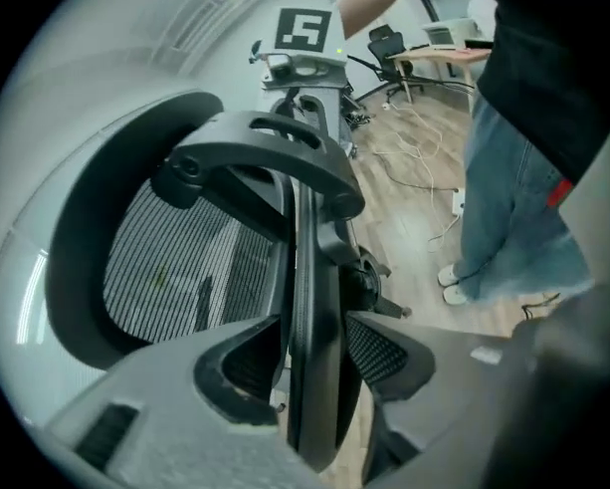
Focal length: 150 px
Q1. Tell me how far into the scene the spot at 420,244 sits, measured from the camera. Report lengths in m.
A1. 0.855

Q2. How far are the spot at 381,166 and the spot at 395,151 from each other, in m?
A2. 0.240

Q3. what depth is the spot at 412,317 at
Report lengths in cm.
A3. 73.1

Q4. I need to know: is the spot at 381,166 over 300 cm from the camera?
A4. no

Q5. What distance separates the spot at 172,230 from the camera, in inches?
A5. 39.8

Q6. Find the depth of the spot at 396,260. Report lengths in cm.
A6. 92.8

